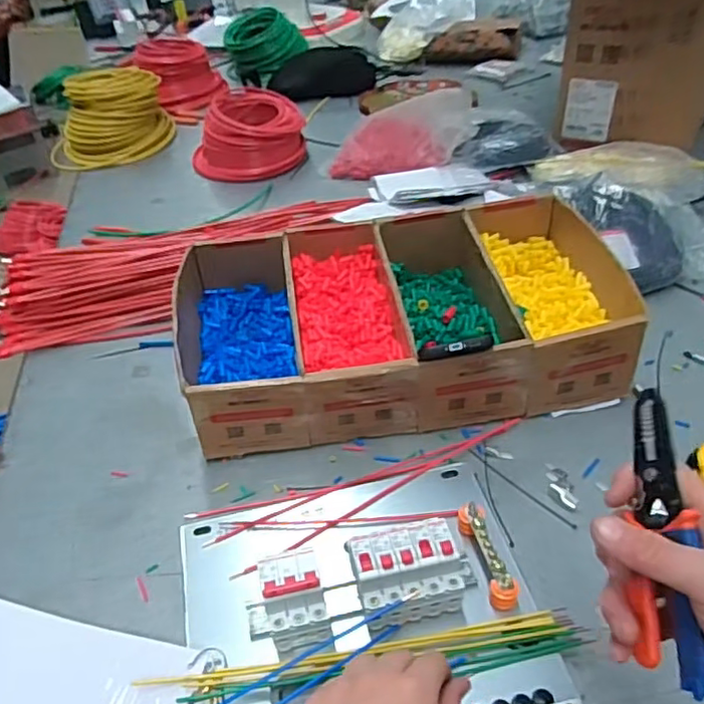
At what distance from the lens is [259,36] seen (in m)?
1.843

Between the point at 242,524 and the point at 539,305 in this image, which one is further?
the point at 539,305

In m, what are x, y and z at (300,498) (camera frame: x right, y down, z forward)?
(-0.058, 0.165, 0.680)

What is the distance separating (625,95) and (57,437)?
1.132 m

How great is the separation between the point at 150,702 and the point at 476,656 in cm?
28.6

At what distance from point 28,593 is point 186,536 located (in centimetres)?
17.3

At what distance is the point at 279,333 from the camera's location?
0.857 m

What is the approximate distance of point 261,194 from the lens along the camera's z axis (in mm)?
1291

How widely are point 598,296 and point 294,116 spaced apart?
82.0cm

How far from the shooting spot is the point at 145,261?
104.8 cm

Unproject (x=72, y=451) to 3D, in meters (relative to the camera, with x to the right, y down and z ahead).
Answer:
(-0.357, 0.127, 0.769)

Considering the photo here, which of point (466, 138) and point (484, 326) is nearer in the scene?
point (484, 326)

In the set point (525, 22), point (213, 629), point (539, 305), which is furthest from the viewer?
point (525, 22)

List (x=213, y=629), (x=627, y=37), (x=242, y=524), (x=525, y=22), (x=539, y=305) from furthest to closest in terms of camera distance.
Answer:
(x=525, y=22) → (x=627, y=37) → (x=539, y=305) → (x=242, y=524) → (x=213, y=629)

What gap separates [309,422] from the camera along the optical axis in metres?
0.714

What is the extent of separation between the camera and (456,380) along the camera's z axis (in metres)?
0.701

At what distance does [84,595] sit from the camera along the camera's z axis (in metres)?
0.608

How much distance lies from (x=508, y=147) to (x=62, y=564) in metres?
1.072

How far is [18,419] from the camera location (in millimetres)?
812

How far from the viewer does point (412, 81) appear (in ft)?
5.615

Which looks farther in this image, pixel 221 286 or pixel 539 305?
pixel 221 286

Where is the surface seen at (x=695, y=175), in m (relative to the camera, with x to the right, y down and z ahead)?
(0.571, -0.288, 1.115)

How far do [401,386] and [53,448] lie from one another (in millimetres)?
451
